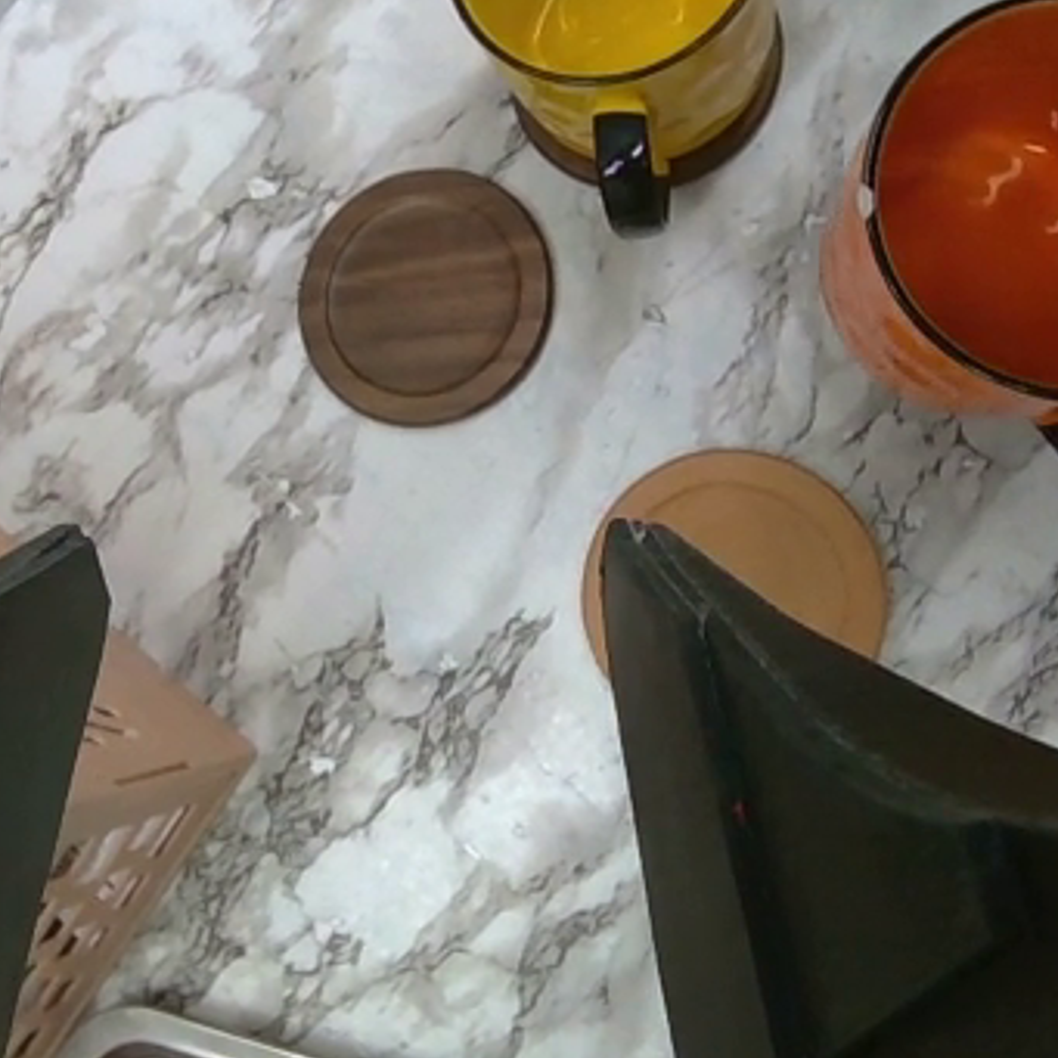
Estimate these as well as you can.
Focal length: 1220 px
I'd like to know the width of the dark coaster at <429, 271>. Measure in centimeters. ~8.8 cm
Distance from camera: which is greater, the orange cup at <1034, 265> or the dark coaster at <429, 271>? The dark coaster
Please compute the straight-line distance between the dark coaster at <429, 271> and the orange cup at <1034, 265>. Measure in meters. ~0.186 m
